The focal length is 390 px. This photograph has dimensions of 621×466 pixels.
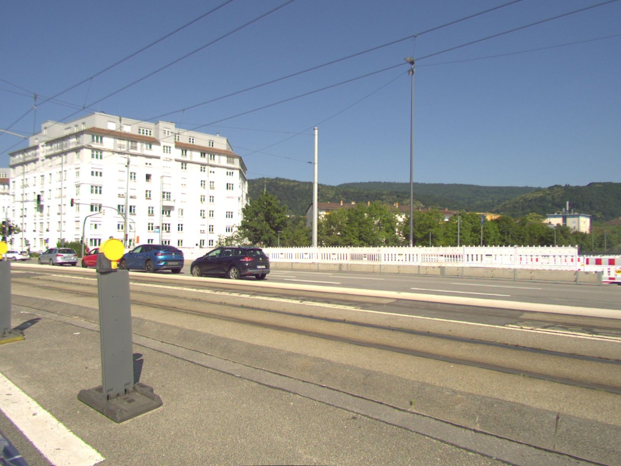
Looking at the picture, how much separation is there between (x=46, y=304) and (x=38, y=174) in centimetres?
7678

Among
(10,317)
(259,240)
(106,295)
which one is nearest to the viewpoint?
(10,317)

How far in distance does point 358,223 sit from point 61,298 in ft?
208

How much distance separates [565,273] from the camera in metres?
16.0

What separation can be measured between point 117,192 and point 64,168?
1006 centimetres

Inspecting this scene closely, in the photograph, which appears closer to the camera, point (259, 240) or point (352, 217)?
point (259, 240)

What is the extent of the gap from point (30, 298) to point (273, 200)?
2175 inches

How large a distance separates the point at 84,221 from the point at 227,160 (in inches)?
1139

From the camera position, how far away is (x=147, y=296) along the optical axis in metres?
9.73

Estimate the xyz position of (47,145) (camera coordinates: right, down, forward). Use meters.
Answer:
(-47.34, -15.23, 67.17)

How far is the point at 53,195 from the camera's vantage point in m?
65.6

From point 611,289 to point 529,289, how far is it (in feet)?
9.71

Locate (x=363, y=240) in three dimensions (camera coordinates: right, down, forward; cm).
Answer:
(967, 141, 7221)

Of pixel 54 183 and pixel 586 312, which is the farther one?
pixel 54 183

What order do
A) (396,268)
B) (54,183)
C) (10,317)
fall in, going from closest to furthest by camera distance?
(10,317)
(396,268)
(54,183)

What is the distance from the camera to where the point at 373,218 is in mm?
79426

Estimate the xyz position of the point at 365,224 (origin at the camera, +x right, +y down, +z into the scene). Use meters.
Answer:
(10.13, -1.47, 72.50)

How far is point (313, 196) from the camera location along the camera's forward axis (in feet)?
91.0

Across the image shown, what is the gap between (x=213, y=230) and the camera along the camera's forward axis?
75427 millimetres

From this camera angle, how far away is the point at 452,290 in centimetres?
1325

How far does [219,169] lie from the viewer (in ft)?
251

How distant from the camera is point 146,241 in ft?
219

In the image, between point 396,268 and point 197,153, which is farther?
point 197,153
